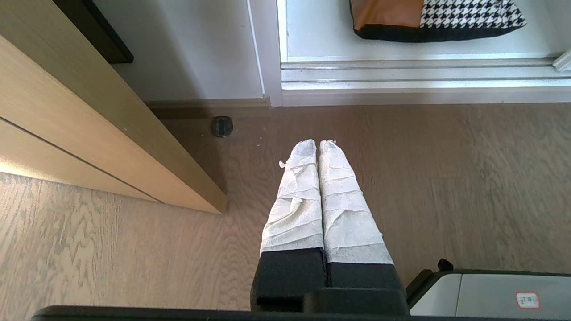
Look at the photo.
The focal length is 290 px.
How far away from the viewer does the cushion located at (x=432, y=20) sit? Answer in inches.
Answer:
28.4 in
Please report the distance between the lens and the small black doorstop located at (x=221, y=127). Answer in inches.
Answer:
31.7 in
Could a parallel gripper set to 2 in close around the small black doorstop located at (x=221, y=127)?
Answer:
nope
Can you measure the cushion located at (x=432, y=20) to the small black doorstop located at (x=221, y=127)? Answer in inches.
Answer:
24.0 in
